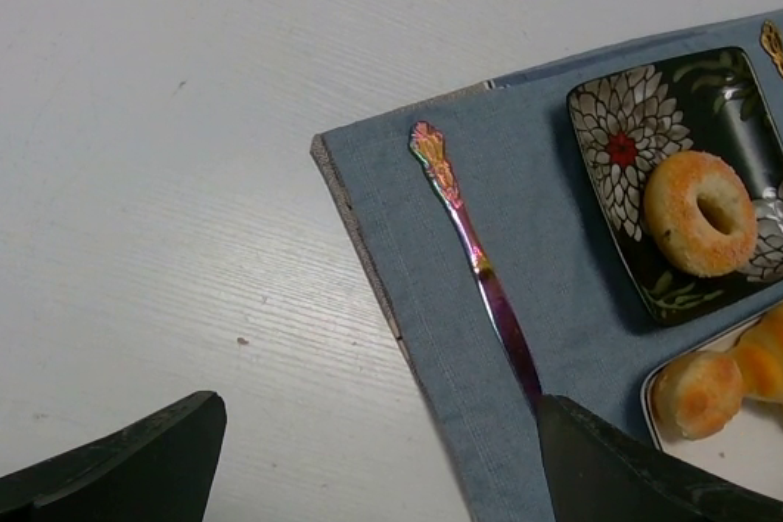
The straight-line distance between the bread at <696, 395> and the plate at <637, 115> is 225 millimeters.
Of the bread at <696, 395> and the plate at <637, 115>, the one nearer the lens is the bread.
Edge to edge, the bread at <696, 395> spans 62 millimeters.
